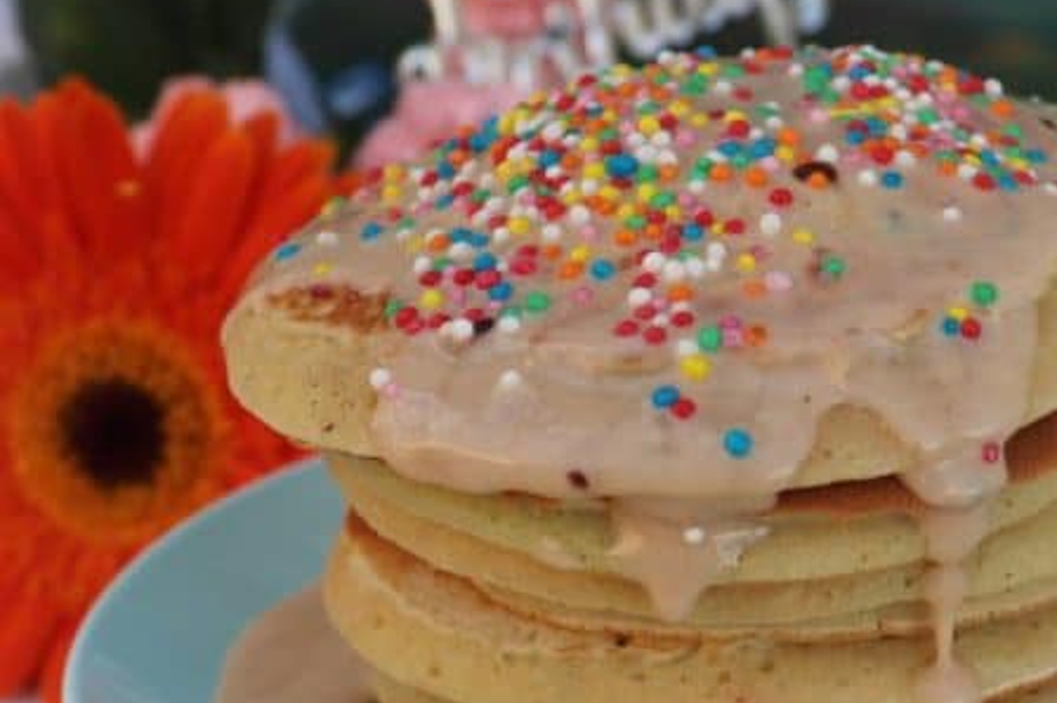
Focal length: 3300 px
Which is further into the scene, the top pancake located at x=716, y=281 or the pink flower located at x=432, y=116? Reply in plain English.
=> Farther: the pink flower
